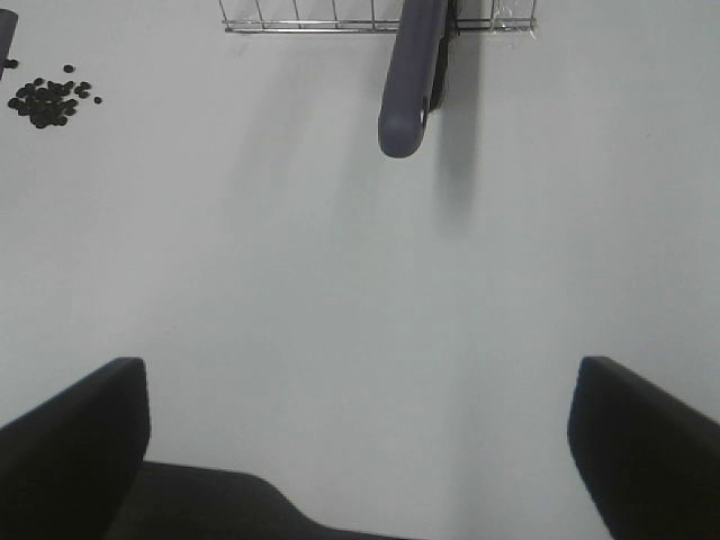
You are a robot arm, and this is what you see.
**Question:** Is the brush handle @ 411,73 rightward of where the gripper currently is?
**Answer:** Yes

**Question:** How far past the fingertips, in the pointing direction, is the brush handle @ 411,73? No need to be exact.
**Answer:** 25 cm

